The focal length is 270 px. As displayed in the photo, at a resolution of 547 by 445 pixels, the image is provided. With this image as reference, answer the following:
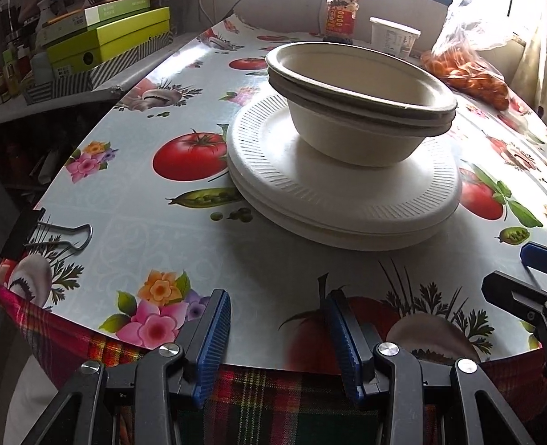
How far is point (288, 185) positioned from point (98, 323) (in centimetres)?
12.9

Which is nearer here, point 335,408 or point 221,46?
point 335,408

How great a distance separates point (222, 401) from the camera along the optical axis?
9.7cm

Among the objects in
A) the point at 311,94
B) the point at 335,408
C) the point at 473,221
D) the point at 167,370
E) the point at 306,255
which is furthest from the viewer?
the point at 473,221

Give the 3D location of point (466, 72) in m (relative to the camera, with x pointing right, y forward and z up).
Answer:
(0.395, 0.395, 0.312)

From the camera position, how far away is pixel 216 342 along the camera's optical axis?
0.09 m

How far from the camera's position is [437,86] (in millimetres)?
158

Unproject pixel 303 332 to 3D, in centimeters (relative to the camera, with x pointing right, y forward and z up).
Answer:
(1.4, 12.0, -5.1)

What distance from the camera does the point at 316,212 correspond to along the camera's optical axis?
13.6cm

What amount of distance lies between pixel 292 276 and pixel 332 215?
3.8 cm

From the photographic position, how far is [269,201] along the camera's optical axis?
145 mm

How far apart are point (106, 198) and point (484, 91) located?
659 millimetres

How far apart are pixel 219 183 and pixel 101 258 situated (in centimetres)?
9.4

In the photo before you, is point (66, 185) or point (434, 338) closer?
point (434, 338)

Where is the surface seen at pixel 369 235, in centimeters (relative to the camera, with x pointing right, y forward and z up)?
(4.9, 13.2, -0.6)

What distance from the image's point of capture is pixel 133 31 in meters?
0.39

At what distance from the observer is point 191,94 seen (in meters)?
0.29

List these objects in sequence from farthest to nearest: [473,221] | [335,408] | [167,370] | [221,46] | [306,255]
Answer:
[221,46]
[473,221]
[306,255]
[335,408]
[167,370]

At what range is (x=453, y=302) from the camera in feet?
0.42

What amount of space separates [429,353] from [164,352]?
0.12m

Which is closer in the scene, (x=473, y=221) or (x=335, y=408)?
(x=335, y=408)

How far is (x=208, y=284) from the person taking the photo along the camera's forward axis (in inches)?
5.34
